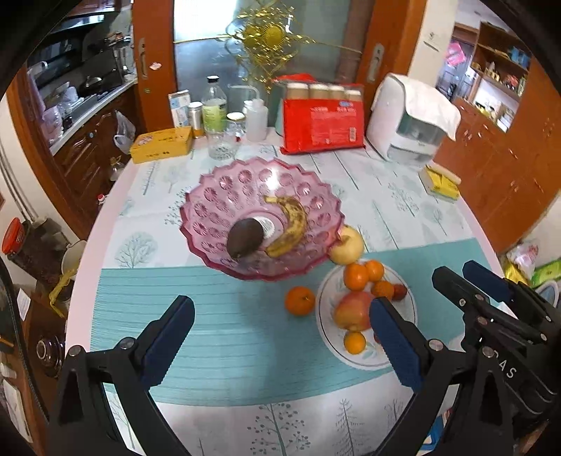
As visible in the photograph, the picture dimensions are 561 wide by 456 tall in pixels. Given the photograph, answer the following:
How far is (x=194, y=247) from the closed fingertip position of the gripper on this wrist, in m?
0.21

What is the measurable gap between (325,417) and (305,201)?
38.6cm

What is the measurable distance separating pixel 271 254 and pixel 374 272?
0.18 m

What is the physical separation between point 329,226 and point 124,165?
172.6cm

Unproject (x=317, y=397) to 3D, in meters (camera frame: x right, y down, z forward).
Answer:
(0.055, 0.230, 0.246)

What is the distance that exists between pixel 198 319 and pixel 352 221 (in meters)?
0.36

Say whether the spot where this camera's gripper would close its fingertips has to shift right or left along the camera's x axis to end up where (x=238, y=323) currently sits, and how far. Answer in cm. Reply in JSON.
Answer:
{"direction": "left", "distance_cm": 6.2}

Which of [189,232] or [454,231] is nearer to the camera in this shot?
[189,232]

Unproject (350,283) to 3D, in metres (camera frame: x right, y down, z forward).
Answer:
(0.117, 0.076, 0.334)

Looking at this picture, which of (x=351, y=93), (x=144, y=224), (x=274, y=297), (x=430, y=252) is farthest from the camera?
(x=351, y=93)

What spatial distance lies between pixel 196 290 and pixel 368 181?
0.50 m

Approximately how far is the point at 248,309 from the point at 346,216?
28.5cm

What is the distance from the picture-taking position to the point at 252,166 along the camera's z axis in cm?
43.6

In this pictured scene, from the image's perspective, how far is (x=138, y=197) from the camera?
0.43 meters

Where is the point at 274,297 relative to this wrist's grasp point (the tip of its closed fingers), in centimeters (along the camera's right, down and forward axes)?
(-0.7, 6.1, 20.5)

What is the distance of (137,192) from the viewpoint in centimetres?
44.3

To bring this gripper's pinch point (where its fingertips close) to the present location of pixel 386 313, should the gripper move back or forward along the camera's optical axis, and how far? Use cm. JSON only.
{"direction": "back", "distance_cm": 4.2}

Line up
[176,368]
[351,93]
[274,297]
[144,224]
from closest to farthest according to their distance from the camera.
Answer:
[176,368], [274,297], [144,224], [351,93]

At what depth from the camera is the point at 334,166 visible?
0.57 m

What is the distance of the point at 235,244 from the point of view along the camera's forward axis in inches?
12.60

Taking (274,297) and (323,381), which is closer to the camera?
(323,381)

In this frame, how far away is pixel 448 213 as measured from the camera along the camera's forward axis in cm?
52.3

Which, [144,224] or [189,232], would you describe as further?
[144,224]

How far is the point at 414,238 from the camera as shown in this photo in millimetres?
443

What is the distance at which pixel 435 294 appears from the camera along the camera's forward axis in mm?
359

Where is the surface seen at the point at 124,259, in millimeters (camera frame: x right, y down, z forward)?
(-298, 42, 338)

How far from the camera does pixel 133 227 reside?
1.251ft
